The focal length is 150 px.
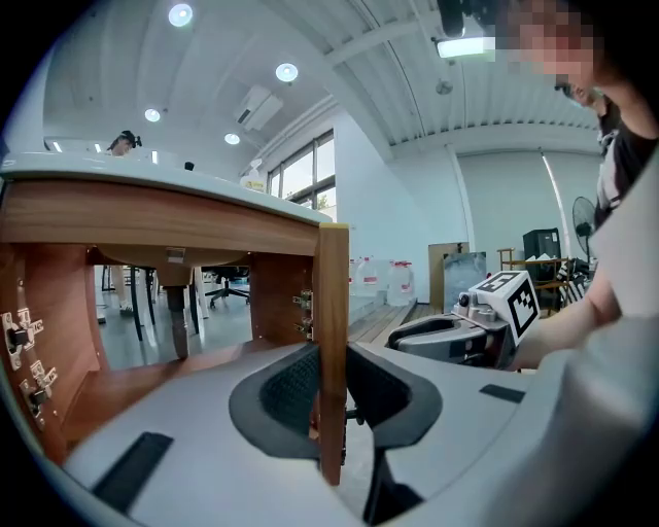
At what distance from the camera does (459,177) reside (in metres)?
1.849

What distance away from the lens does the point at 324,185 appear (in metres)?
3.842

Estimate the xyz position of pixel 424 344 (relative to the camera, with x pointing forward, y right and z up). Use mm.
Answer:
(144, 101, -85)

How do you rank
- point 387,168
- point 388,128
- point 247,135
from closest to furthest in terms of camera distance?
point 388,128
point 387,168
point 247,135

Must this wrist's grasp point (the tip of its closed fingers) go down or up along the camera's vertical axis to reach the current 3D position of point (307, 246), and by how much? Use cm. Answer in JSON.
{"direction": "up", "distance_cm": 9.6}

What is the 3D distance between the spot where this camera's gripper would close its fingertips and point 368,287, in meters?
1.943

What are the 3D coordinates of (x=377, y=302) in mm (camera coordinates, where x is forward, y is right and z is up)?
(1730, 526, -420)

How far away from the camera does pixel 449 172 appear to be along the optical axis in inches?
76.69

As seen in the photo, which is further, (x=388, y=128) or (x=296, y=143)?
(x=296, y=143)

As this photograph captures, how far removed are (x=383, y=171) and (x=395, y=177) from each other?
0.299 meters

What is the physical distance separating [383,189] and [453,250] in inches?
63.88

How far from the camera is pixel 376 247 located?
2773mm

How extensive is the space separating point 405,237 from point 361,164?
6.019 feet

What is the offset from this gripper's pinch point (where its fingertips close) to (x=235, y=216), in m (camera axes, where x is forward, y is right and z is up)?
(0.101, -0.155, 0.128)

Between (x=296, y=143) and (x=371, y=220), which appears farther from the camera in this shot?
(x=296, y=143)

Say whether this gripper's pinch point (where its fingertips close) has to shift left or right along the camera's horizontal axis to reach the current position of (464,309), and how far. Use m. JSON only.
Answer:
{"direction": "right", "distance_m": 0.184}

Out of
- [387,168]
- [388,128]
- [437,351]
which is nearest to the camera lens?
[437,351]

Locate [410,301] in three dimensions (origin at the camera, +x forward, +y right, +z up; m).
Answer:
(1.874, 1.020, -0.460)

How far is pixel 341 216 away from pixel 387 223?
1039mm

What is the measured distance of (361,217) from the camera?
295.5 cm

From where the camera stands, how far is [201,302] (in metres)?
1.008

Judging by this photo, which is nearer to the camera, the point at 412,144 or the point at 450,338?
the point at 450,338

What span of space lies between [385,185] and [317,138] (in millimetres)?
3265

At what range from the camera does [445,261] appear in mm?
1640

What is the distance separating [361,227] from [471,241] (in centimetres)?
187.9

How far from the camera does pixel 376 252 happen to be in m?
2.771

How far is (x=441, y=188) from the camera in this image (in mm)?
2059
